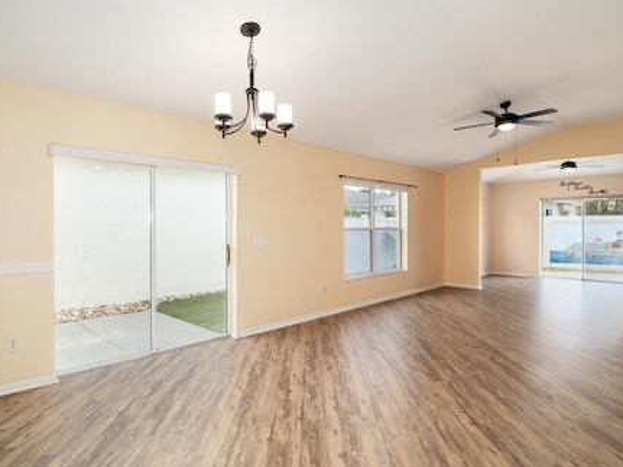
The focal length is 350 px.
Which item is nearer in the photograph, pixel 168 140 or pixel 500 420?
pixel 500 420

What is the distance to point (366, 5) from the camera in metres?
2.55

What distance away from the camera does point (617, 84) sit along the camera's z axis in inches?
172

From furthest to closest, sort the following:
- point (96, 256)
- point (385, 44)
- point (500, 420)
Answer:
1. point (96, 256)
2. point (385, 44)
3. point (500, 420)

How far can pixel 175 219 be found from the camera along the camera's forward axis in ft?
13.9

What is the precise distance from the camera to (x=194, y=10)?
2438 mm

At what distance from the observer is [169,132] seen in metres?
3.97

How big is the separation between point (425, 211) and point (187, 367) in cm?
600

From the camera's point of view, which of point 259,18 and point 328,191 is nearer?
point 259,18

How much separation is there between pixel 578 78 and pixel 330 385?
447 centimetres

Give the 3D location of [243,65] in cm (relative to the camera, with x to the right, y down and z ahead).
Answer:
(-60, -150, 315)

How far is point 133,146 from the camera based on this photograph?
3.73m

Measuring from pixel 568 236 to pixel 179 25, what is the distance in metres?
11.1

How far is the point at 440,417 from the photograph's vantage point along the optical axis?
2598 mm

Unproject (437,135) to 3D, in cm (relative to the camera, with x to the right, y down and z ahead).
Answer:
(206, -161, 576)

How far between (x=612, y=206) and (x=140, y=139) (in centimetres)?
1088

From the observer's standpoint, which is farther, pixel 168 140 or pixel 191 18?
pixel 168 140

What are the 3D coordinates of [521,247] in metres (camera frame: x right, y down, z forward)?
(5.96, 0.40, 10.02)

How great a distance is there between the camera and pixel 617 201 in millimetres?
8886

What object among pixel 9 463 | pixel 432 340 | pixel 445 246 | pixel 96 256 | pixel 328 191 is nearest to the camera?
pixel 9 463

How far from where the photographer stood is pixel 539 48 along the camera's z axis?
333 cm

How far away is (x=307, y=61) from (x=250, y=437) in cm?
306

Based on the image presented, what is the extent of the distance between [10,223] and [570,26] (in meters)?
5.08
